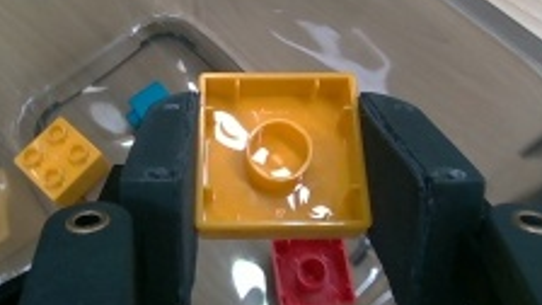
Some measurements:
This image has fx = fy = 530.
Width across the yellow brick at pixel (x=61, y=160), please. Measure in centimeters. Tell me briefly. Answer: The yellow brick at pixel (x=61, y=160): about 3.7 centimetres.
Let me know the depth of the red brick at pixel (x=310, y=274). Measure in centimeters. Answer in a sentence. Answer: It's 22.7 centimetres away.
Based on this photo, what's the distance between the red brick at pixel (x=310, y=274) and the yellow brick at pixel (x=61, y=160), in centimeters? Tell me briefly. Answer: Around 12.8 centimetres, point to point.
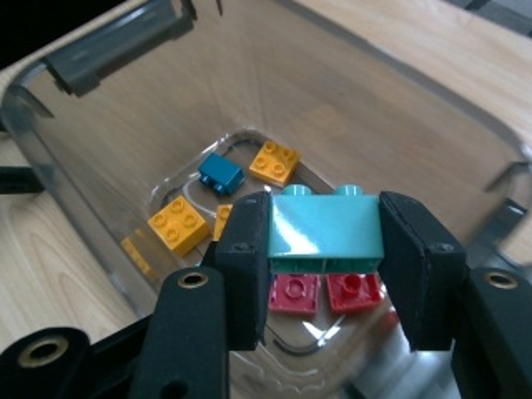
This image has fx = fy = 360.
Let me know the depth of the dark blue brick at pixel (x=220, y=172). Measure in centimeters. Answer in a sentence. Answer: It's 29.0 centimetres away.
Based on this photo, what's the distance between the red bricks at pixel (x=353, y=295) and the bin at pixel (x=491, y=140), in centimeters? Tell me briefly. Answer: Around 12.4 centimetres, point to point.
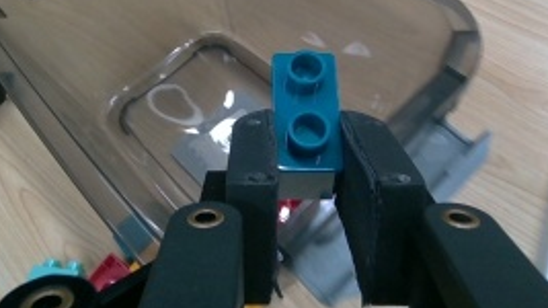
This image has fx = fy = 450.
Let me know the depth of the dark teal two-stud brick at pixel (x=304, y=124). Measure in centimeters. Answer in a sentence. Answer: It's 10.5 centimetres away.
